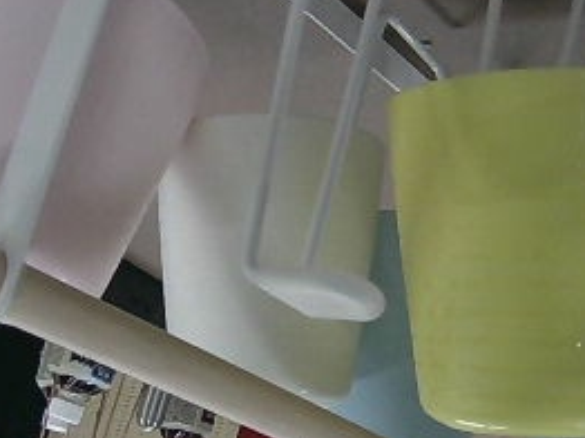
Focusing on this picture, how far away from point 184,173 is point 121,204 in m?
0.048

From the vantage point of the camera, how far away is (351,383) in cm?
32.5

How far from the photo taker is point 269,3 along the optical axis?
1.353 ft

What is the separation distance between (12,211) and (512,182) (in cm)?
11.2

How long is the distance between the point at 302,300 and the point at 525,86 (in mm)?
72

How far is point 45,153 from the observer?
0.734 ft

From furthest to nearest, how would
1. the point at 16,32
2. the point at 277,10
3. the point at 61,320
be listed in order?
the point at 277,10
the point at 16,32
the point at 61,320

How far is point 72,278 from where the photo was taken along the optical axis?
258 millimetres

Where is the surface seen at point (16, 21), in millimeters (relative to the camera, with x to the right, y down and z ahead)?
(-69, -49, 263)

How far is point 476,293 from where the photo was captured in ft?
0.802

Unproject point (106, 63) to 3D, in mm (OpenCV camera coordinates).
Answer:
(-47, -39, 262)

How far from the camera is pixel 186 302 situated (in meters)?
0.316

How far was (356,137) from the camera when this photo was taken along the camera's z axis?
0.318 metres

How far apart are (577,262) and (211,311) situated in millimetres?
115

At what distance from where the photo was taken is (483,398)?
243mm

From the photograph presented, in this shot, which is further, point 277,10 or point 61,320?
point 277,10

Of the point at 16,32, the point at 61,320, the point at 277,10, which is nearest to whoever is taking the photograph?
the point at 61,320

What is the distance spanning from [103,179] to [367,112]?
231 mm

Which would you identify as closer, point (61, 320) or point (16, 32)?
point (61, 320)

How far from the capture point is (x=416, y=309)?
0.264 metres

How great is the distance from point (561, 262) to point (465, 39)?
0.593 ft

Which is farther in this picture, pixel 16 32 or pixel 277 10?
pixel 277 10

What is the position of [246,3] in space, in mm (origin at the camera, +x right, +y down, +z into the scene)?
(-18, -85, 417)
